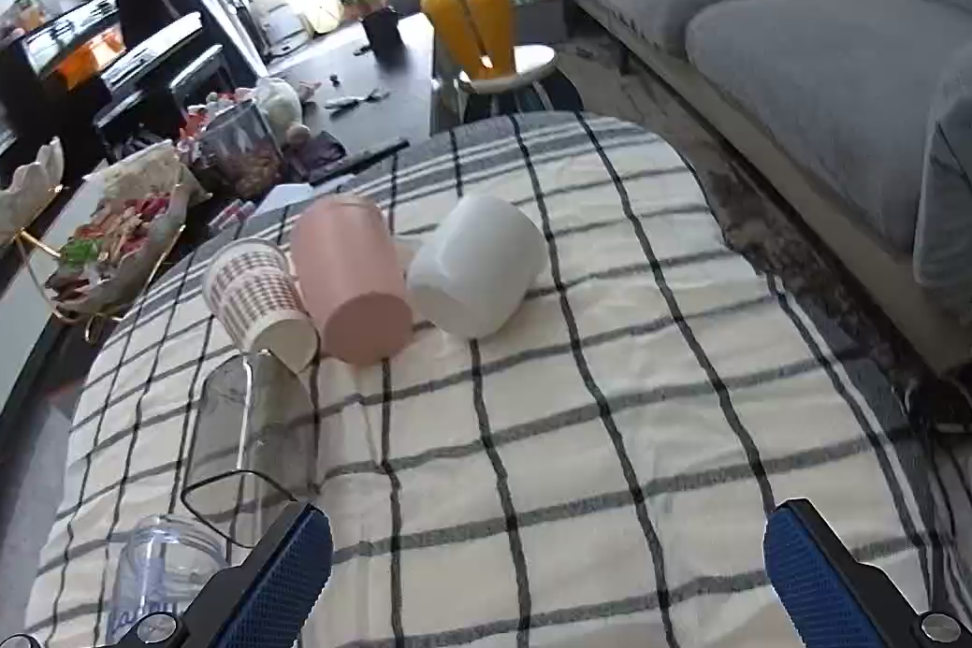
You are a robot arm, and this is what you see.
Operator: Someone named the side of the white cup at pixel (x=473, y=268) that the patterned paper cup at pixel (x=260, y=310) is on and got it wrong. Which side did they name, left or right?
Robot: right
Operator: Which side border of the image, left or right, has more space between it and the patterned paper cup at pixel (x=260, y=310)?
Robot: right
